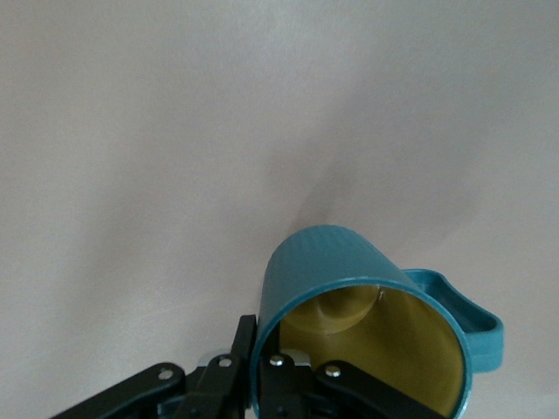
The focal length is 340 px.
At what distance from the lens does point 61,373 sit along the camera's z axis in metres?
0.280

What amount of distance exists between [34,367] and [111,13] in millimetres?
280

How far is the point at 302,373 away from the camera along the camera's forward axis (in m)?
0.116

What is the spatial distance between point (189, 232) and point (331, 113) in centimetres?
13.0

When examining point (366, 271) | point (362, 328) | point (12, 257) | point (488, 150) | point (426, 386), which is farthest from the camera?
point (12, 257)

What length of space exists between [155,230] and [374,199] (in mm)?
159

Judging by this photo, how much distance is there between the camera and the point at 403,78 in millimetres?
217

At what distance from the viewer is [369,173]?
0.233 m

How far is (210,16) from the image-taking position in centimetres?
20.5

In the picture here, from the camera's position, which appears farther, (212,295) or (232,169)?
(212,295)

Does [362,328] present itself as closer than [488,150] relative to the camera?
Yes

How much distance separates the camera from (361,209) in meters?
0.240

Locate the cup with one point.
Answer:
[367, 305]

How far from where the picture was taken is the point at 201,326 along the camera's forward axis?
269mm

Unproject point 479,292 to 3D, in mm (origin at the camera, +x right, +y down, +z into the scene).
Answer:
(152, 63, 258)

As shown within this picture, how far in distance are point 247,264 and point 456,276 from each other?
15.8cm

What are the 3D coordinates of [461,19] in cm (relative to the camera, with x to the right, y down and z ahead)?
(11.0, -11.8, 20.6)

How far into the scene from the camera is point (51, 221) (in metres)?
0.244
